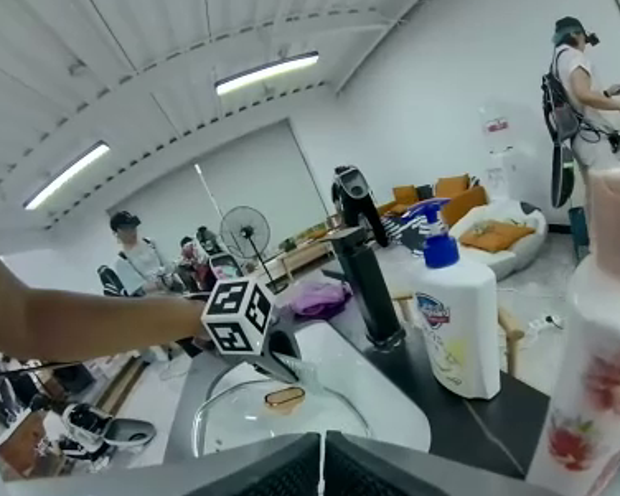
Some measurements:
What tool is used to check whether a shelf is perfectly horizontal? A spirit level
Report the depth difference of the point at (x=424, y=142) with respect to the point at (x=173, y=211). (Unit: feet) -3.0 feet
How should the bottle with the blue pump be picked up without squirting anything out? Grip it around the body and keep clear of the pump head so it isn't pressed.
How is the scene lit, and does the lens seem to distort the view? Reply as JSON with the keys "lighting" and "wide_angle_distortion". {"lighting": "bright ceiling strip lights", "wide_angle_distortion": true}
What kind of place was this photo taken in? It is a large indoor room with white walls, where a white sink sits on a dark countertop.
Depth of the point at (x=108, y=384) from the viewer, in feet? 9.0 feet
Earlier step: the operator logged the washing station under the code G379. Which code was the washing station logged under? G379
